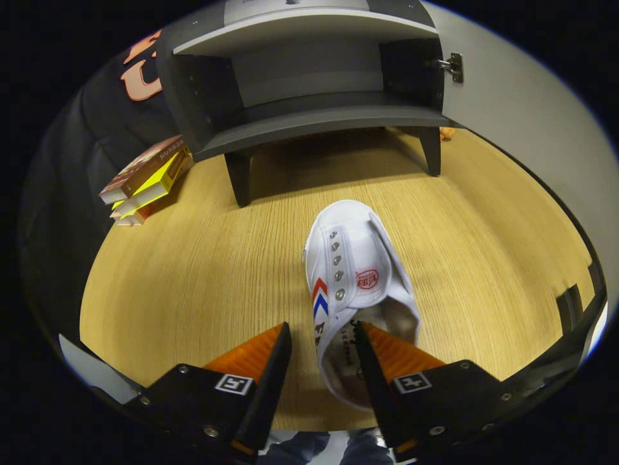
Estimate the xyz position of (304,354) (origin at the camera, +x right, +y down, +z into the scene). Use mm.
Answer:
(-7, 136, 174)

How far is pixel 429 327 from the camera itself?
16.5 centimetres

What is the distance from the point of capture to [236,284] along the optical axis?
9.44 inches

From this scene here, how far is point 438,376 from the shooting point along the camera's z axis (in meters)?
0.055

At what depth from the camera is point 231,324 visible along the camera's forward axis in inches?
8.16

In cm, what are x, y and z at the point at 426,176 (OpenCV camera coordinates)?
(19.4, -11.0, 30.5)

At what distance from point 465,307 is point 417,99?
1.289 ft

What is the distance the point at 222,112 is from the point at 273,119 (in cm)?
13.2

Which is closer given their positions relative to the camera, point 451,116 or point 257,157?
point 451,116

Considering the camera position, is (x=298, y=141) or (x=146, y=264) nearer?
(x=146, y=264)

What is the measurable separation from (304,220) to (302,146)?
0.801ft

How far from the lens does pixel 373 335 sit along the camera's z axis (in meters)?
0.116

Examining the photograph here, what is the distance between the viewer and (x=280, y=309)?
8.29 inches

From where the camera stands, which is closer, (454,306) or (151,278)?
(454,306)

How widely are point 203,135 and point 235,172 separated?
8.3 cm

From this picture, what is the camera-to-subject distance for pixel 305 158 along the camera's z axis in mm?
394

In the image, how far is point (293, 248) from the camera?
0.848ft

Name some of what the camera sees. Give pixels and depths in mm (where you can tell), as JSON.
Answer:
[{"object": "white shoe", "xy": [351, 271]}, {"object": "open shoe cabinet", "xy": [312, 84], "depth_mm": 386}, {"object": "table", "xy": [196, 278], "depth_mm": 256}]
